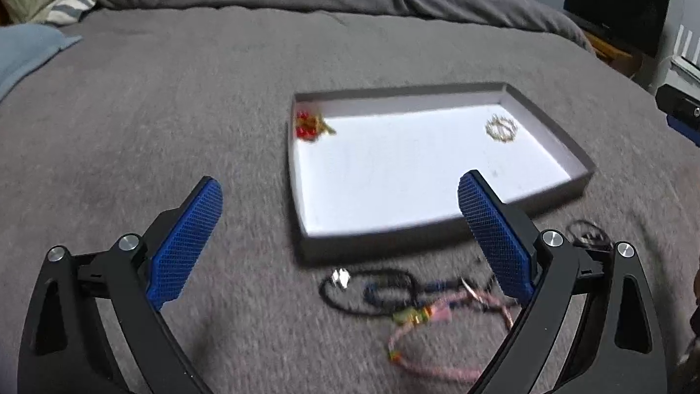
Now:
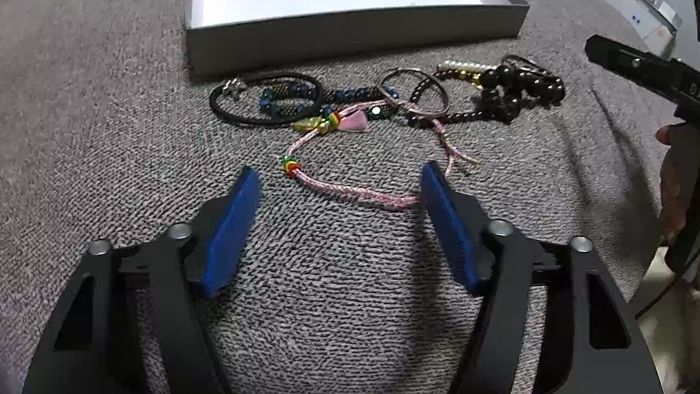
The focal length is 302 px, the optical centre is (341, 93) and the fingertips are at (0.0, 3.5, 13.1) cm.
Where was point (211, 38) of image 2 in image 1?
[325, 242]
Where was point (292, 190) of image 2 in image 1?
[391, 371]
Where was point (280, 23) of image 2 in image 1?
[387, 234]
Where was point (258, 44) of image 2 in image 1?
[364, 246]
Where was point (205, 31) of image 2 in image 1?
[320, 239]
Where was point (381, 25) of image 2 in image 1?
[469, 224]
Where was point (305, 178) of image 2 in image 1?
[406, 365]
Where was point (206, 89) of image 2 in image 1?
[314, 274]
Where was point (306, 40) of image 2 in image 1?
[406, 241]
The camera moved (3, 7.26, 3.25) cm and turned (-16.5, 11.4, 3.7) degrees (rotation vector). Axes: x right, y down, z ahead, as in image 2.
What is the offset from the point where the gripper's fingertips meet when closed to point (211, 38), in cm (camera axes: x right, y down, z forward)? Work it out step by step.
Same point in image 1: (325, 242)
Lens distortion: too large to triangulate
Depth ≈ 15.5 cm
Right of the camera ≈ -7.2 cm
Down from the camera ≈ -3.0 cm
From the fingertips = (right, down, depth) - fingertips = (-7.2, -3.0, 15.5) - (0.0, 3.5, 13.1) = (-7.2, -6.5, 2.4) cm
Between the fingers? no
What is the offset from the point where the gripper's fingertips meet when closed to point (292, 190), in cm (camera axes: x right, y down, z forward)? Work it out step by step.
Same point in image 1: (391, 371)
Lens distortion: too large to triangulate
Depth ≈ 12.1 cm
Right of the camera ≈ -2.1 cm
Down from the camera ≈ 4.0 cm
From the fingertips = (right, down, depth) - fingertips = (-2.1, 4.0, 12.1) - (0.0, 3.5, 13.1) = (-2.1, 0.5, -1.0) cm
Between the fingers? maybe
